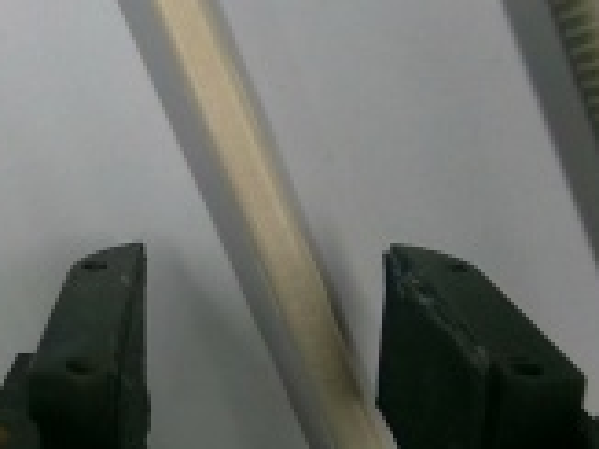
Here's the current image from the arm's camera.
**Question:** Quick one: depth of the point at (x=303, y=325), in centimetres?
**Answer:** 11.3 cm.

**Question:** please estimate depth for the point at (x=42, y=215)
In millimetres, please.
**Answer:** 104 mm.

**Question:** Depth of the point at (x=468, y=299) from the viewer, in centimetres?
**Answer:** 8.3 cm.

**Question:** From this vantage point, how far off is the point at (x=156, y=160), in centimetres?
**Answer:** 10.7 cm.

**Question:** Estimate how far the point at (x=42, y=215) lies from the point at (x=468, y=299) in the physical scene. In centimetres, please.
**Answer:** 5.6 cm.

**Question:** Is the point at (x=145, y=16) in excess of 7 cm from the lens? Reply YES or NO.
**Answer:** YES.

